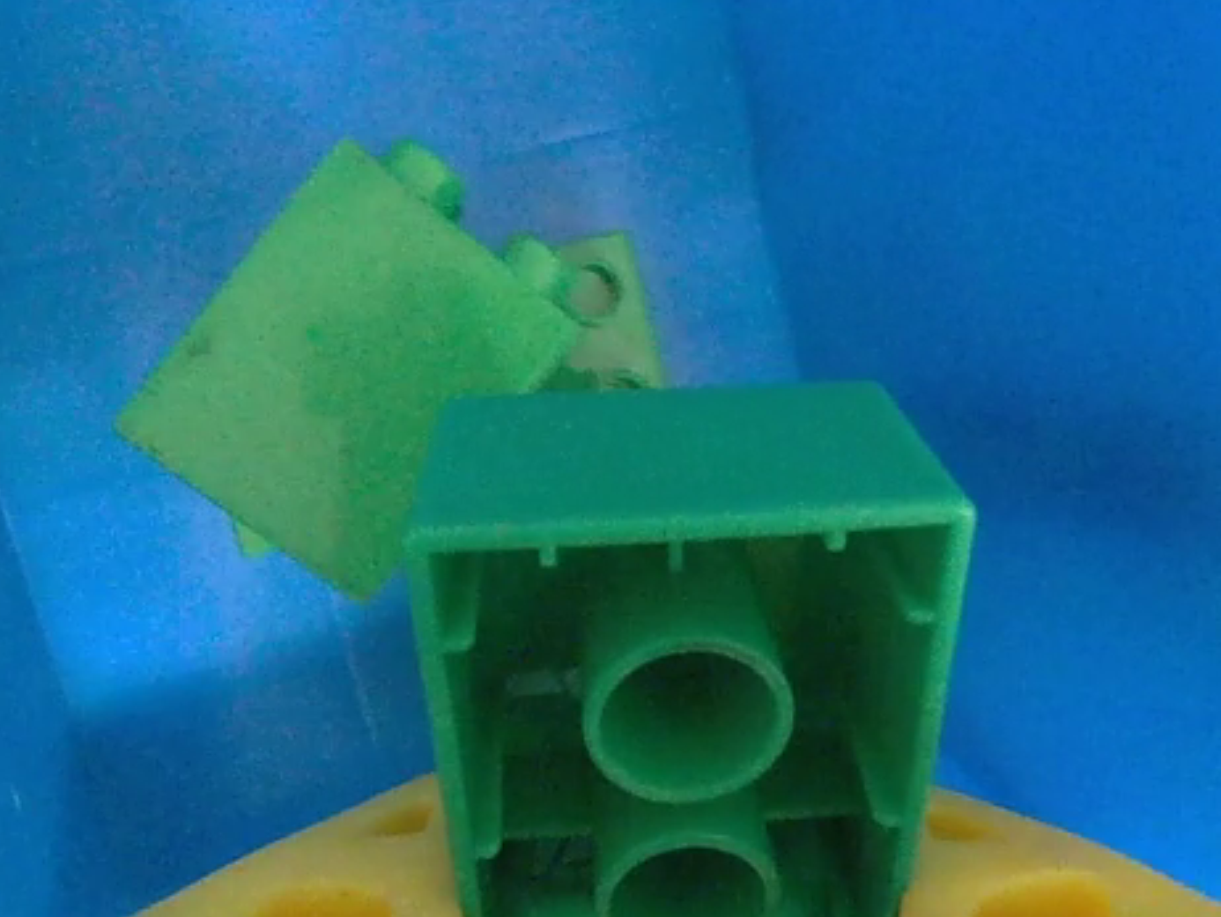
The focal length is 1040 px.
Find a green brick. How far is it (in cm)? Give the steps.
Location: (688, 595)
Opposite edges: (437, 735), (936, 735)
Size in the image = 936 − 437 = 499 px
True size ≈ 3.1 cm
Distance = focal length × true size / size in the image = 1040 × 3.1 / 499 = 6.5 cm
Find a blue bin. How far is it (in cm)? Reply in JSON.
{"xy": [1076, 133], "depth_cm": 9.0}
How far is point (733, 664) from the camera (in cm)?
7.1
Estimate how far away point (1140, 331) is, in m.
0.09
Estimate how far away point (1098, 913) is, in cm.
6.6
